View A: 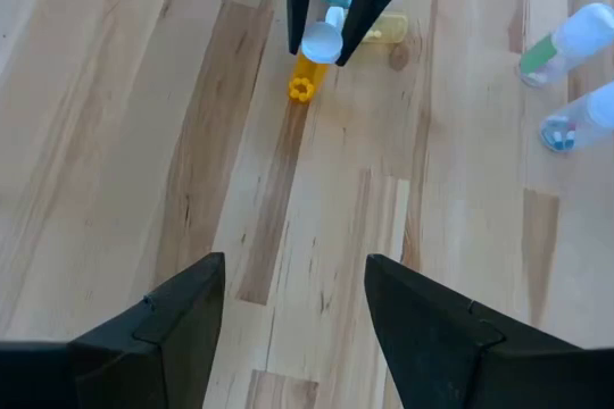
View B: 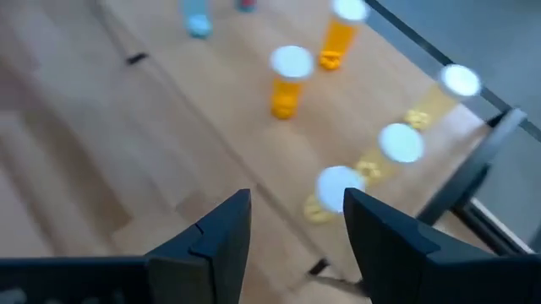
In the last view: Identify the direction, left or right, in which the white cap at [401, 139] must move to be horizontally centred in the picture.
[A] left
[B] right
[A] left
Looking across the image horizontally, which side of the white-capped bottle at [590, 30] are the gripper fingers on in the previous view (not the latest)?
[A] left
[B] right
[A] left
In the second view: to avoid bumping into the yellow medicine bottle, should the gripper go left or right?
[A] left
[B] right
[A] left
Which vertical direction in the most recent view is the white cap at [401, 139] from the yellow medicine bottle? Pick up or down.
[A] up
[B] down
[B] down
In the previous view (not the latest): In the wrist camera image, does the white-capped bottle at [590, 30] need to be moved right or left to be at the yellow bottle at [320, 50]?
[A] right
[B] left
[B] left
